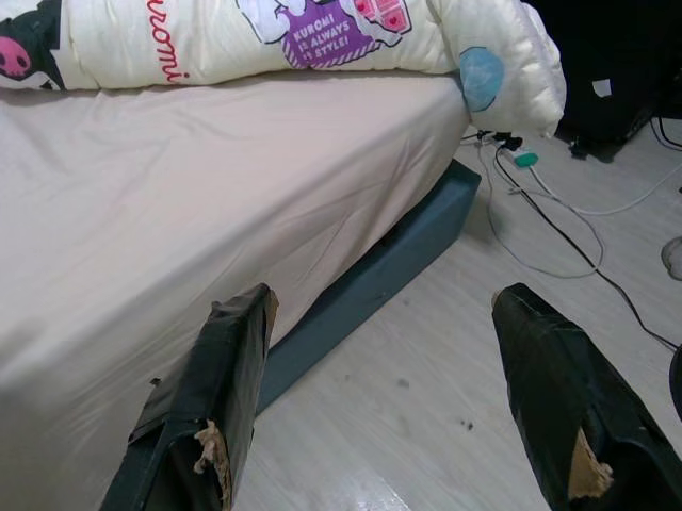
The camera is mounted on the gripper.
Question: What is the depth value of point 644,61?
Answer: 86.2 cm

Question: Can you measure point 653,76 to point 519,125?
Answer: 52.1 cm

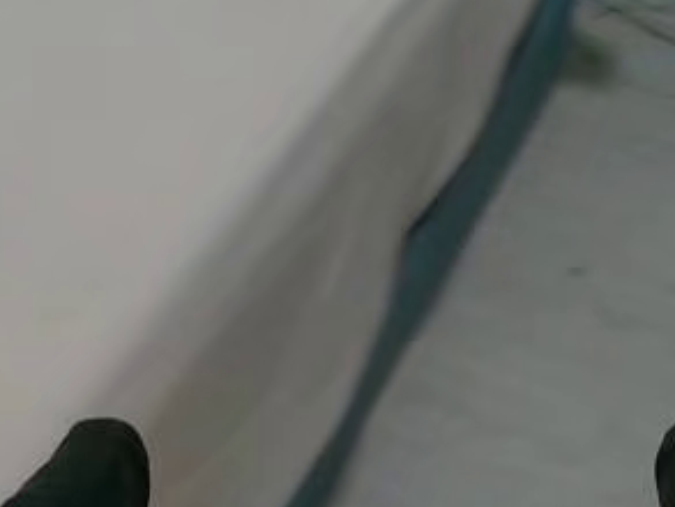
Question: What is the depth value of point 425,356?
Answer: 99.3 cm

Question: Can you measure point 404,19 to point 588,496?
Answer: 47.6 cm

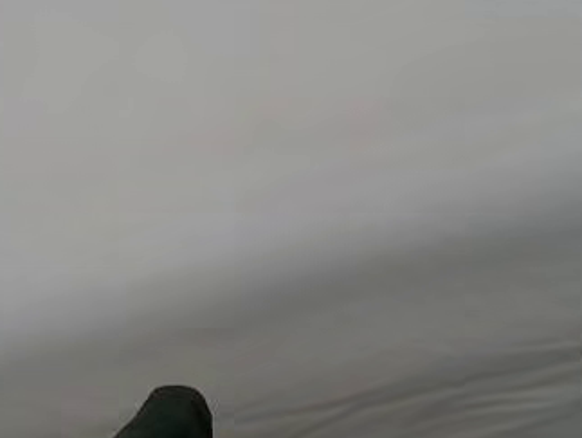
Question: What is the depth value of point 573,164?
Answer: 13.5 cm

Question: Can you measure point 539,67 to point 467,240?
Answer: 3.5 cm

